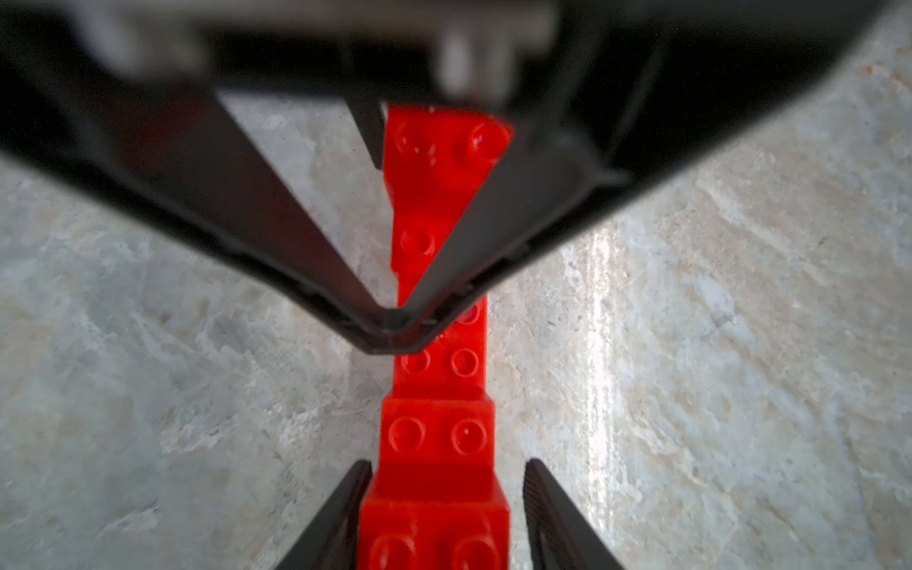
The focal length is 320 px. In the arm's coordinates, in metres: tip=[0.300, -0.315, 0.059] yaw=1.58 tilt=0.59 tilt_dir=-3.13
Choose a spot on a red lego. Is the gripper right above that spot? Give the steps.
Red lego: pixel (436, 443)
Going straight down, the gripper lands at: (450, 470)
Offset right in the picture ~ -0.003 m
Offset up in the picture ~ 0.013 m
Picture right, in the arm's axes = (cos(yaw), sin(yaw)) = (cos(1.58), sin(1.58)) = (-0.009, 1.000)
Picture up, in the arm's axes = (-sin(yaw), cos(yaw)) = (-1.000, -0.009)
Move = offset right * picture right + offset up * picture up = -0.003 * (-0.009, 1.000) + 0.013 * (-1.000, -0.009) = (-0.013, -0.003) m
New position = tip + move = (0.300, -0.315) + (-0.013, -0.003) = (0.287, -0.318) m
Distance to move = sqrt((-0.013)**2 + (-0.003)**2) = 0.013 m
Lined up (within 0.02 m)? 0.013 < 0.02, so yes
